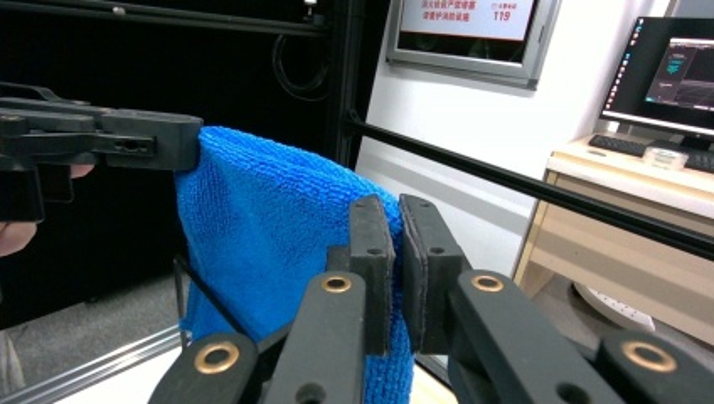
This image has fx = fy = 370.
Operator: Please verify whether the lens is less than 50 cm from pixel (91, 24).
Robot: No
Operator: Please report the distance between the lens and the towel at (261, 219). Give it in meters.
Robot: It's roughly 0.153 m from the lens.
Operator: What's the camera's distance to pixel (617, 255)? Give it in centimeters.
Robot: 113.7 cm from the camera.
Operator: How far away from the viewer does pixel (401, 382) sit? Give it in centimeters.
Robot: Looks like 9.6 cm.
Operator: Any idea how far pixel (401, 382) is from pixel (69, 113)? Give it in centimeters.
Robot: Around 17.5 cm, point to point.
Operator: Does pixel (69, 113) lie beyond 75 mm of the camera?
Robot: Yes
